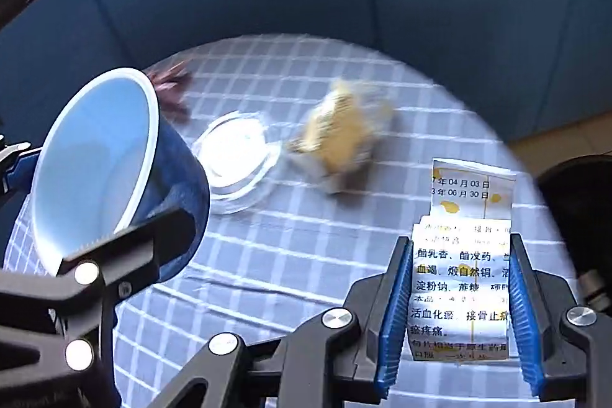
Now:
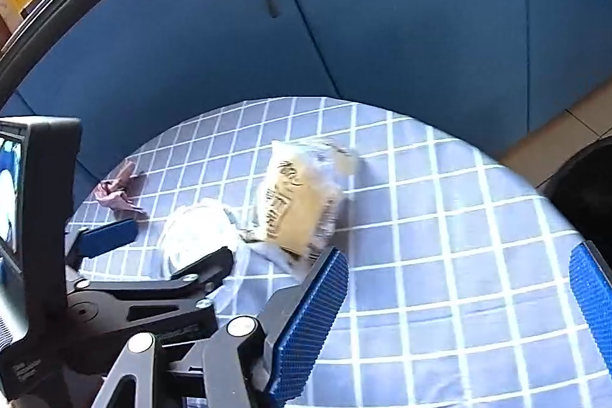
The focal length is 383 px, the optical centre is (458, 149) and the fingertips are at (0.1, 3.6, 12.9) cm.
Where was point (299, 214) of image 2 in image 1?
[343, 139]
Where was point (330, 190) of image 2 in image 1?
[370, 127]
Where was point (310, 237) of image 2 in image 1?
[346, 160]
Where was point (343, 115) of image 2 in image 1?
[391, 71]
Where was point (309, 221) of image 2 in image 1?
[349, 147]
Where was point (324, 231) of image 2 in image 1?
[358, 158]
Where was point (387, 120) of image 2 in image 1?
[427, 85]
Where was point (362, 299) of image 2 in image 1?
[376, 217]
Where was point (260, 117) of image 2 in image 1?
[313, 53]
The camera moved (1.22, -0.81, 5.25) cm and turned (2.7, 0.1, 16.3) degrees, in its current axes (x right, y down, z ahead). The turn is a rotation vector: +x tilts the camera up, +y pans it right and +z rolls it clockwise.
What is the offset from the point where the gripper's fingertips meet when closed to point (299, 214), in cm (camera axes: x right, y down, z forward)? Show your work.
Match in image 1: (343, 139)
Lens distortion: too large to triangulate
Depth ~ 18.8 cm
Right of the camera ~ -8.4 cm
Down from the camera ~ 3.4 cm
Offset = (right, down, depth) - fingertips = (-8.4, 3.4, 18.8) - (0.1, 3.6, 12.9) = (-8.5, -0.2, 5.9) cm
Between the fingers? no
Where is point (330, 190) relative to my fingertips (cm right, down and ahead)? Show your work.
Match in image 1: (370, 127)
Lens distortion: too large to triangulate
Depth ~ 20.9 cm
Right of the camera ~ -7.3 cm
Down from the camera ~ 2.3 cm
Offset = (right, down, depth) - fingertips = (-7.3, 2.3, 20.9) - (0.1, 3.6, 12.9) = (-7.4, -1.3, 8.0) cm
Between the fingers? no
